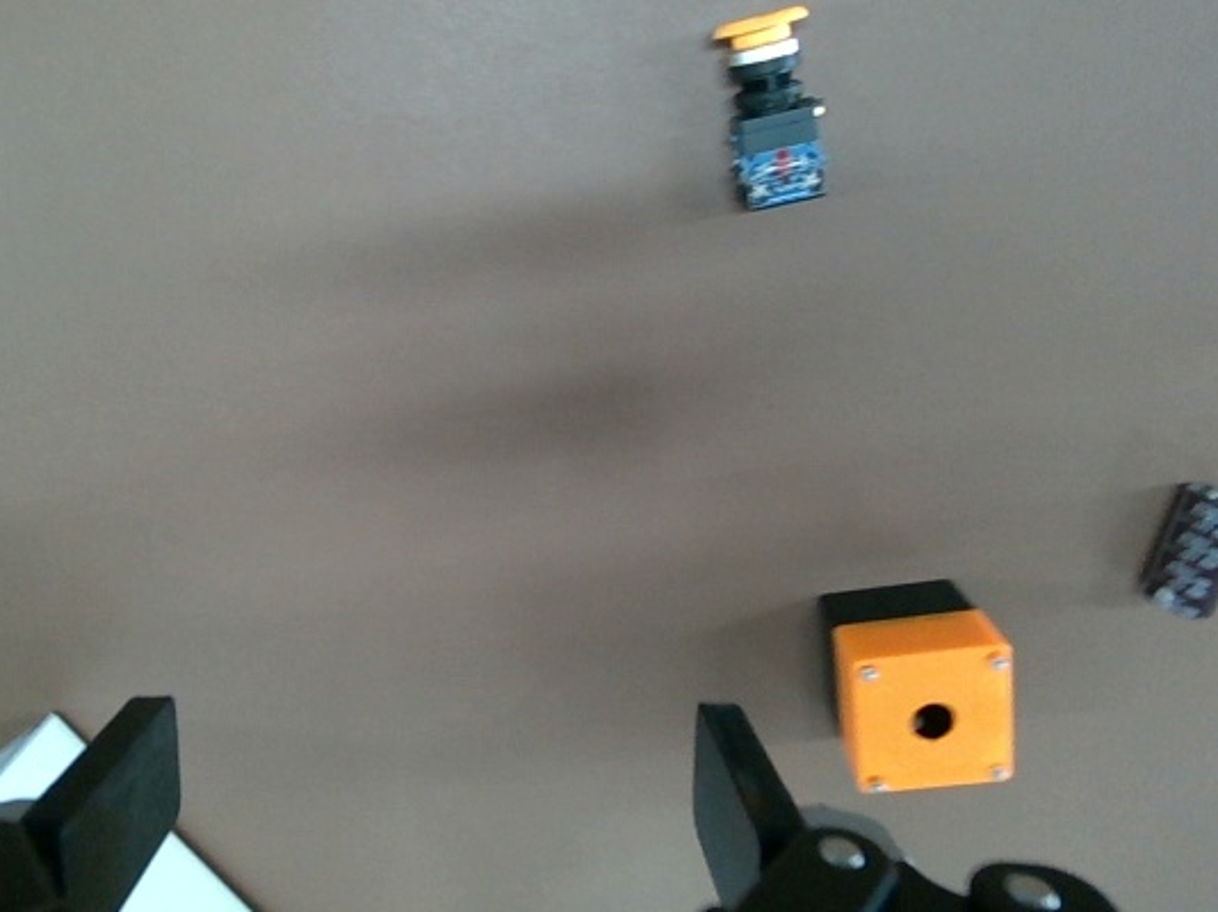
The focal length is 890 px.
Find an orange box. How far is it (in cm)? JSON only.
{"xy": [924, 703], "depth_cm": 41.8}
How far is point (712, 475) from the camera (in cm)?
45.7
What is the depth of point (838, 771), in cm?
50.9
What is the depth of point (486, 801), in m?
0.53
